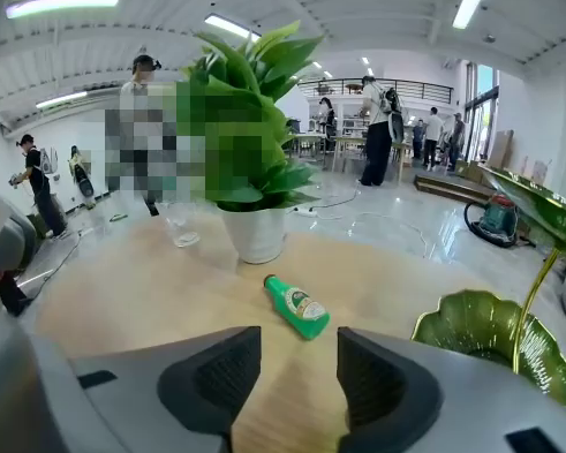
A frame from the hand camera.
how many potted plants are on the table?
There is one potted plant on the table.
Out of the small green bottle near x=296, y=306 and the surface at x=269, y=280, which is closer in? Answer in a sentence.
The small green bottle near x=296, y=306 and the surface at x=269, y=280 differ in depth, and the closer of them is the small green bottle near x=296, y=306.
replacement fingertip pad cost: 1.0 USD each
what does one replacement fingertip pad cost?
A replacement fingertip pad costs 1.0 USD.
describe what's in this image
A gripper's dark jaws point at a round wooden table with a little bottle and a potted plant on it, in a bright workshop-like hall with several people in the background.
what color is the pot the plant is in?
White
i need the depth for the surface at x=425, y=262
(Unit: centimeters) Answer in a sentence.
Relative to the camera, the surface at x=425, y=262 sits at a depth of 24.7 centimetres.
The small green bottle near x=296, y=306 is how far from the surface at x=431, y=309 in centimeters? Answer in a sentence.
The vector from the surface at x=431, y=309 to the small green bottle near x=296, y=306 has a length of 18.2 centimetres.
